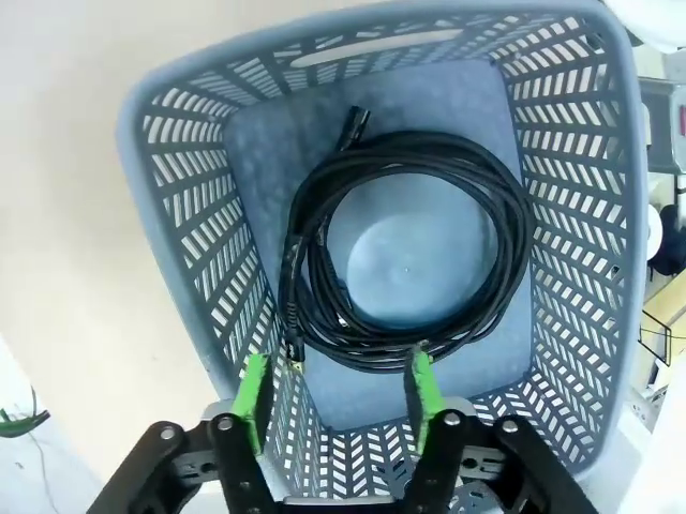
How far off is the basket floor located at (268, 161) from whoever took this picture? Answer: 24.7 centimeters
